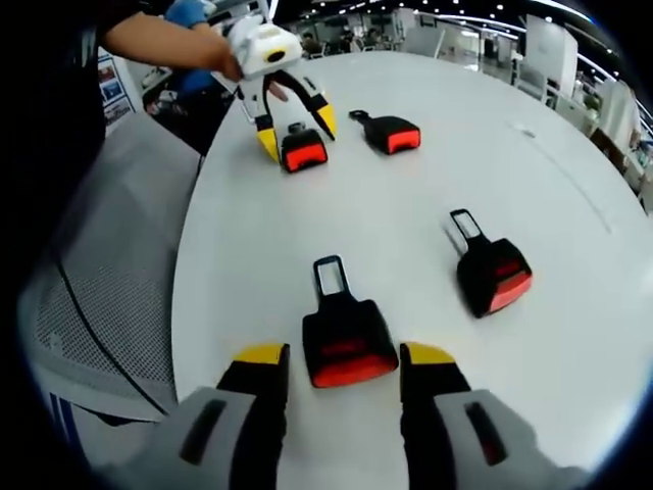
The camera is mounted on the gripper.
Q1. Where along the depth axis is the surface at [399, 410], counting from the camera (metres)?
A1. 0.100 m

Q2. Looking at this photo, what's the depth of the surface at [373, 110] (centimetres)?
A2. 31.5 cm

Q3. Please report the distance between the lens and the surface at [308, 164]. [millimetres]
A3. 231 mm

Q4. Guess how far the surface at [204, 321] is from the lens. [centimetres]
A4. 15.3 cm

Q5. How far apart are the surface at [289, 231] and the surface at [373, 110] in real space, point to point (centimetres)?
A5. 28.0 cm

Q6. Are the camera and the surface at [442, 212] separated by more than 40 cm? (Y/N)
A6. N

